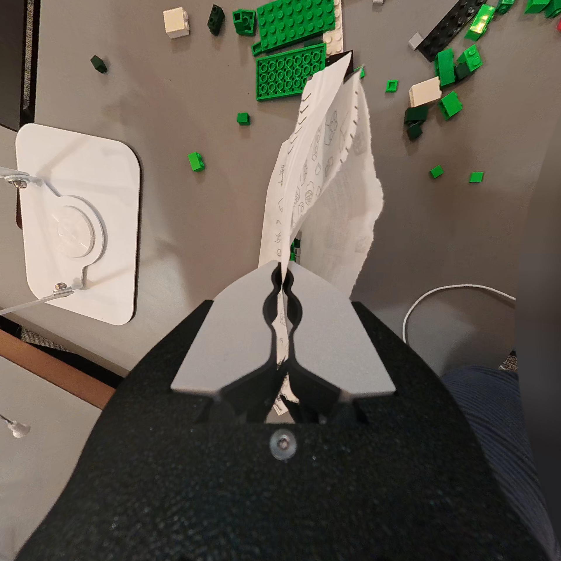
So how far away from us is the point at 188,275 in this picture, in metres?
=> Roughly 0.285 m.
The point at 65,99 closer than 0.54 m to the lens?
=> Yep.
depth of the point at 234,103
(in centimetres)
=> Roughly 23.1 cm.
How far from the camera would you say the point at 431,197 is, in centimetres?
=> Roughly 21.7 cm.
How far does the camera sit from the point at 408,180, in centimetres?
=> Roughly 21.8 cm.
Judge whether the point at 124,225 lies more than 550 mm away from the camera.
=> Nope.
